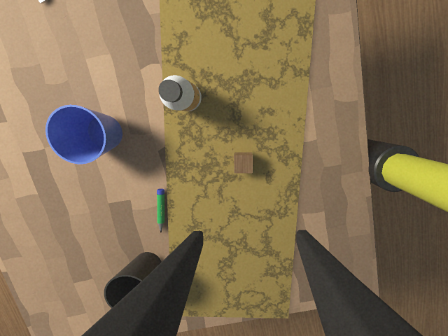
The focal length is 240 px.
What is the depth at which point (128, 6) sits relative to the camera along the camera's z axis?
0.418 meters

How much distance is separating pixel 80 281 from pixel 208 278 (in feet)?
0.907

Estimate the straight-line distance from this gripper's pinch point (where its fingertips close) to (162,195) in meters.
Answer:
0.362

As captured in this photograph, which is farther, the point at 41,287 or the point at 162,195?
the point at 41,287

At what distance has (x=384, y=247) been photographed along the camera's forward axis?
111.8 centimetres

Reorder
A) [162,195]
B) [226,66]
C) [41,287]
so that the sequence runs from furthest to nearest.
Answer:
[41,287], [162,195], [226,66]

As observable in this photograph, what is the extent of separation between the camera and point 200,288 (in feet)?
1.715

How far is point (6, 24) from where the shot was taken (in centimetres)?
44.5

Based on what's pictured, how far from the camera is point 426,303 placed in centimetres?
116.3

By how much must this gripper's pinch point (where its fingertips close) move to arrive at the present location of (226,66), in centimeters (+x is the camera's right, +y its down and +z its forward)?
(-0.8, -22.1, 28.2)

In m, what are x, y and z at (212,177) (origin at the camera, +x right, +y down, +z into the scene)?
(-0.020, 0.018, 0.466)

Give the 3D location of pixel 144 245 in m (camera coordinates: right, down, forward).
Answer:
(-0.162, 0.161, 0.514)

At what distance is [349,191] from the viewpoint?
0.448 meters

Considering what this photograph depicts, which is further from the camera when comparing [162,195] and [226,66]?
[162,195]

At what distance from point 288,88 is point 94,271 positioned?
550 mm

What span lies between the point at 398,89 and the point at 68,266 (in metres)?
1.300

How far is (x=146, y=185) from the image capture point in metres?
0.485

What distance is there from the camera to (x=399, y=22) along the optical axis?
904 millimetres

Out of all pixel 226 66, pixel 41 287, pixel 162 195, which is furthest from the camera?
pixel 41 287

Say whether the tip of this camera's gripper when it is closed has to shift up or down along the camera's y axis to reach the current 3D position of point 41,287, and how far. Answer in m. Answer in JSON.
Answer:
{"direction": "down", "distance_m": 0.217}

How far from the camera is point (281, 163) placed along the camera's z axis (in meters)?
0.447

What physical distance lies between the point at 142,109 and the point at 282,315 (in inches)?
20.77

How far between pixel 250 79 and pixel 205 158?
169mm

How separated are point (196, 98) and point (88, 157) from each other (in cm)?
20.6

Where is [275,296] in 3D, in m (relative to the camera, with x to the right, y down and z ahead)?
(0.116, 0.283, 0.511)
